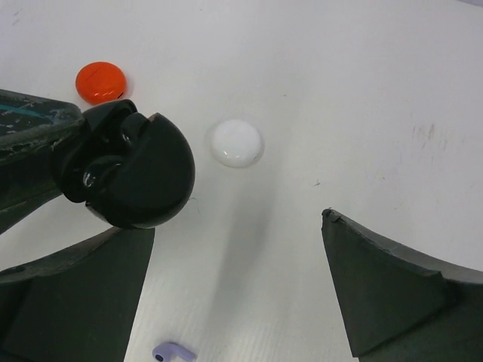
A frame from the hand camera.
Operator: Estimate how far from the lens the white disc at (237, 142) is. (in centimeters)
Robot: 28.0
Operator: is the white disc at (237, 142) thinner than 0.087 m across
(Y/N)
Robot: Y
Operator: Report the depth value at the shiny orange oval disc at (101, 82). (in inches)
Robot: 11.5
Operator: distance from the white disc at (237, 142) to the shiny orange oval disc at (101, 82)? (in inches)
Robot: 5.9
